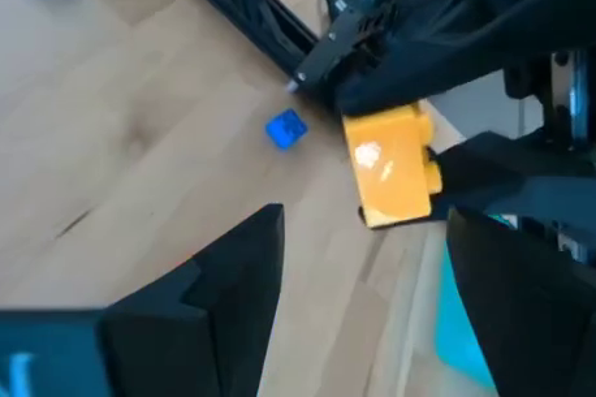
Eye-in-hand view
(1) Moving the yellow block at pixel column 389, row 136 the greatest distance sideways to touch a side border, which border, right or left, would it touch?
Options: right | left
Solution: left
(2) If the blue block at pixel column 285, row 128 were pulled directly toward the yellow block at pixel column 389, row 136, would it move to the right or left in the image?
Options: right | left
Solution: right
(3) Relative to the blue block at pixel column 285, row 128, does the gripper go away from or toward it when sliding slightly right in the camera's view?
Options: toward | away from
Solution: away from
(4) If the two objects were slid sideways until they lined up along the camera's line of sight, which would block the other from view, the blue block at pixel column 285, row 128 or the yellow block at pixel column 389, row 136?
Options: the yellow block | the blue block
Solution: the yellow block
